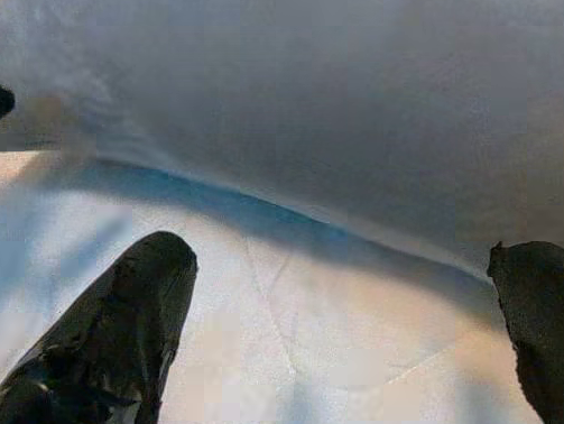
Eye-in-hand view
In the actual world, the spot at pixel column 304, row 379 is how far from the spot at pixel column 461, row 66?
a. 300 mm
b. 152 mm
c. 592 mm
b

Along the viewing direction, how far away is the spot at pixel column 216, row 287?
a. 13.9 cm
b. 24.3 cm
b

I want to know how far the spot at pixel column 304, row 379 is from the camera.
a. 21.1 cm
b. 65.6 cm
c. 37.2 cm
a

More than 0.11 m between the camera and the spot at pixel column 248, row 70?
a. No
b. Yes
b

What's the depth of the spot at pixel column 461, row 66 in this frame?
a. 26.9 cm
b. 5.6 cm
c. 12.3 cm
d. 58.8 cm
c

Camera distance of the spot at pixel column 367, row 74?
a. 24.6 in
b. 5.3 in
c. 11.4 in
b

